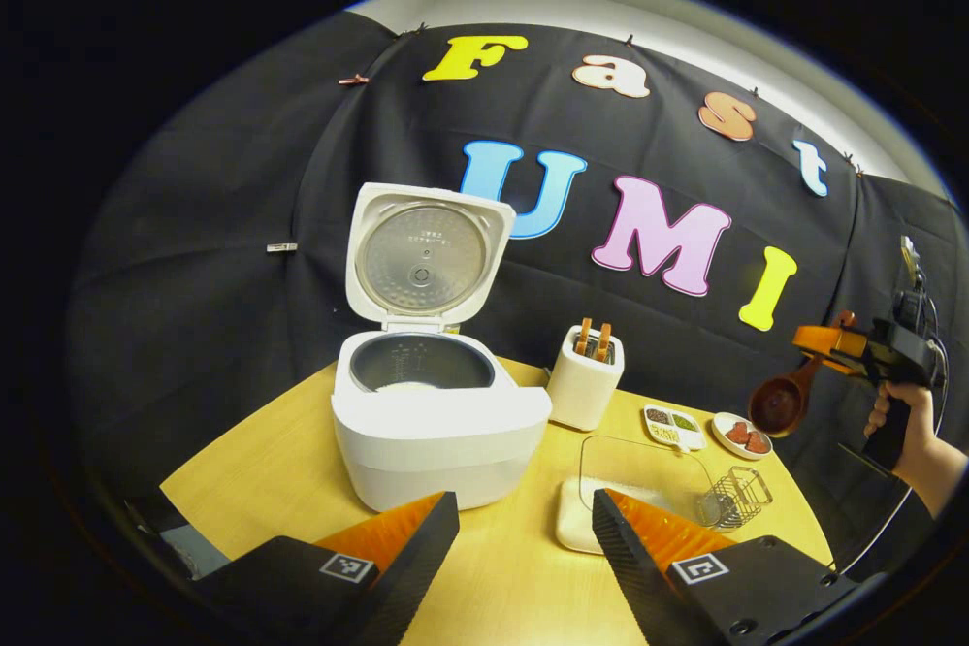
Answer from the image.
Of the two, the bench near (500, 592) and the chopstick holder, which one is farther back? the chopstick holder
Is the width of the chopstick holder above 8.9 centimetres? yes
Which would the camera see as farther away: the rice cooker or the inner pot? the inner pot
